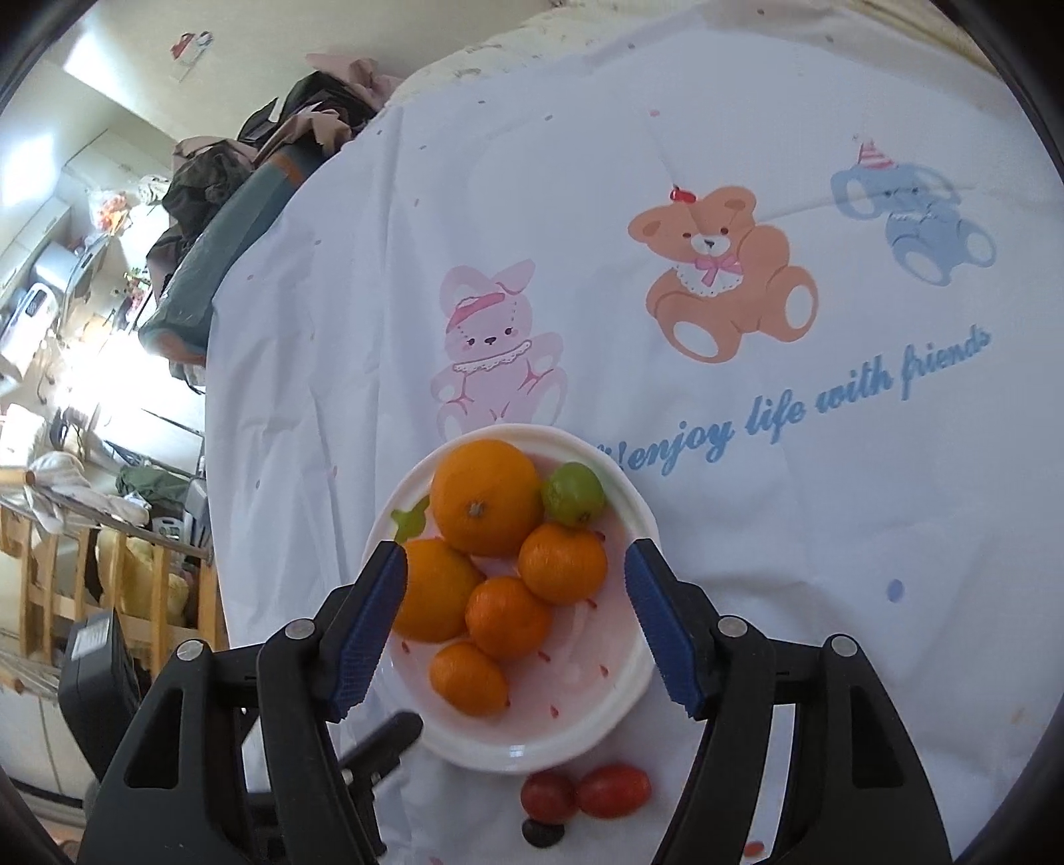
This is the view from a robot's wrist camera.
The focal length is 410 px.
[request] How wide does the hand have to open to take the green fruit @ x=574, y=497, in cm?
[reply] 3.0 cm
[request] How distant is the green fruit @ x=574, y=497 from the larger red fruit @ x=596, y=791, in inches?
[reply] 5.8 in
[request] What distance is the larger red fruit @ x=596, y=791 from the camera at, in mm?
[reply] 137 mm
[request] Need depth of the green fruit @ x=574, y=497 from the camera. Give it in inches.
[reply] 7.5 in
